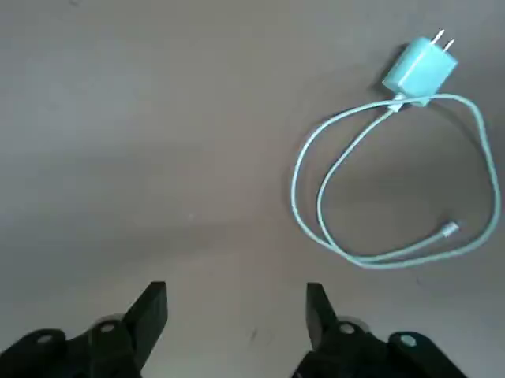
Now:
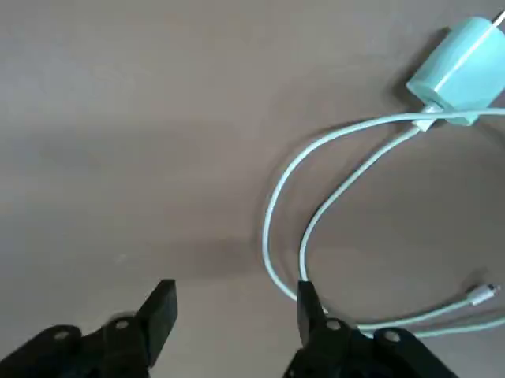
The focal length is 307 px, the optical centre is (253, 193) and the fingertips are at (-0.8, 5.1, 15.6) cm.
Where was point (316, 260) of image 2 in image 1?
[329, 209]
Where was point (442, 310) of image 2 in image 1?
[425, 241]
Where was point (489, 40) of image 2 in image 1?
[431, 51]
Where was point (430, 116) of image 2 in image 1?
[399, 102]
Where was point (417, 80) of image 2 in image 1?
[388, 79]
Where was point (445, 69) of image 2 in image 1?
[404, 71]
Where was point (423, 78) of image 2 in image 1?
[391, 77]
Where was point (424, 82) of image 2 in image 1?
[392, 80]
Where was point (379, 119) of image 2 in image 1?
[365, 105]
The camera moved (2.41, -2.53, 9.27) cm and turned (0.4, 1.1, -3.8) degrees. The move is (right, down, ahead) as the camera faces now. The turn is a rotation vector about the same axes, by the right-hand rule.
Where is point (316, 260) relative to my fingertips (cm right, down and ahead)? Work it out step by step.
In image 1: (329, 209)
Lens distortion: small
Corrected for the turn = (329, 209) rotated by (-0.4, -1.1, 3.8) degrees = (322, 216)
Parallax in y = 216 - 260 = -44 px
Pixels from centre = 216 - 193 = 23 px
Depth = (focal length * move down - pixels from centre * move ahead) / parallax = (307 * (-2.53) - 23 * 9.27) / (-44) = (-776.71 - 213.21) / (-44) = -989.92 / (-44) = 22.5 cm
Right of the camera = (x - centre x) * depth / focal length = (316 - 253) * 22.5 / 307 = 4.6 cm
Down from the camera = (y - centre y) * depth / focal length = (260 - 193) * 22.5 / 307 = 4.9 cm
From the fingertips = (right, down, depth) - fingertips = (4.6, 4.9, 22.5) - (-0.8, 5.1, 15.6) = (5.4, -0.2, 6.9) cm
If I closed now, would that point be between the fingertips? no
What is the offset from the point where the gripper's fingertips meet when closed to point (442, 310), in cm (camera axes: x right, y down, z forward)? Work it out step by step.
In image 1: (425, 241)
Lens distortion: small
Corrected for the turn = (425, 241) rotated by (-0.4, -1.1, 3.8) degrees = (414, 254)
Parallax in y = 254 - 310 = -56 px
Pixels from centre = 254 - 193 = 61 px
Depth = (focal length * move down - pixels from centre * move ahead) / parallax = (307 * (-2.53) - 61 * 9.27) / (-56) = (-776.71 - 565.47) / (-56) = -1342.18 / (-56) = 24.0 cm
Right of the camera: about 14.9 cm
Down from the camera: about 9.3 cm
From the fingertips = (right, down, depth) - fingertips = (14.9, 9.3, 24.0) - (-0.8, 5.1, 15.6) = (15.7, 4.2, 8.4) cm
If I closed now, would that point be between the fingertips? no
